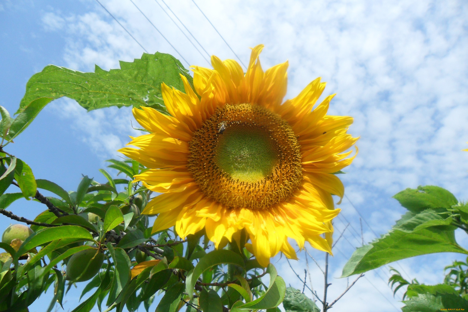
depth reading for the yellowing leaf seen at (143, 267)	408 millimetres
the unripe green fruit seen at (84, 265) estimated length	46 millimetres
